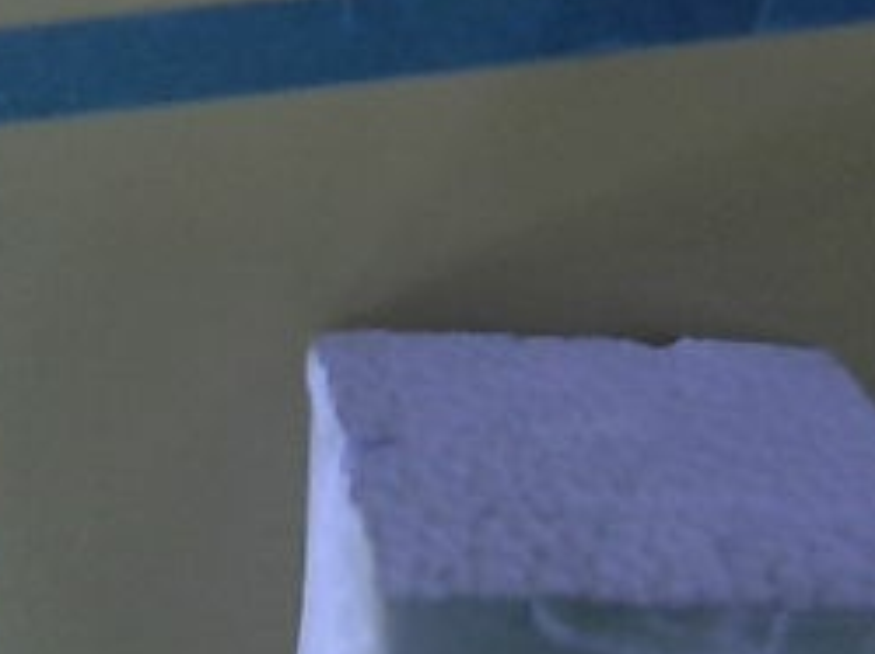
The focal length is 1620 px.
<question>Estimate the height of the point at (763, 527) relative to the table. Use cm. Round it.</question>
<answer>Relative to the table, the height of the point at (763, 527) is 5 centimetres.</answer>
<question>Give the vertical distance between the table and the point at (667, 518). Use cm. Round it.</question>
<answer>Relative to the table, the height of the point at (667, 518) is 4 centimetres.</answer>
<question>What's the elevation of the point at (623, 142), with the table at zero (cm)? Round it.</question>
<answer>Relative to the table, the height of the point at (623, 142) is 0 centimetres.</answer>
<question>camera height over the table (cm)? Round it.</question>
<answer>The camera is 17 centimetres above the table.</answer>
